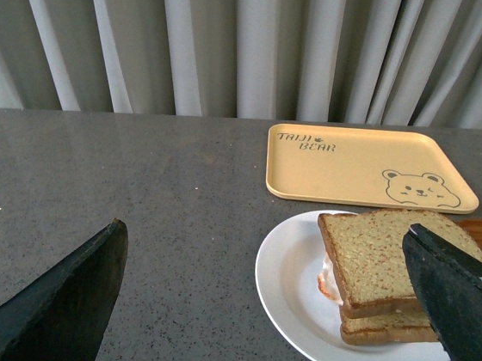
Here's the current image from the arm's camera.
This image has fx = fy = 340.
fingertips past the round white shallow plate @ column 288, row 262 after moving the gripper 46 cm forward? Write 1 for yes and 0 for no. 1
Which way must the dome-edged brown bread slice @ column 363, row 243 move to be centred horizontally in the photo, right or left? Left
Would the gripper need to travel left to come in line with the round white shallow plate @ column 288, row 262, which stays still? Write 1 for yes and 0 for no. 0
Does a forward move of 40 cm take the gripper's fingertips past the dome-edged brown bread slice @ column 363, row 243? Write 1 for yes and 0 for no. 1
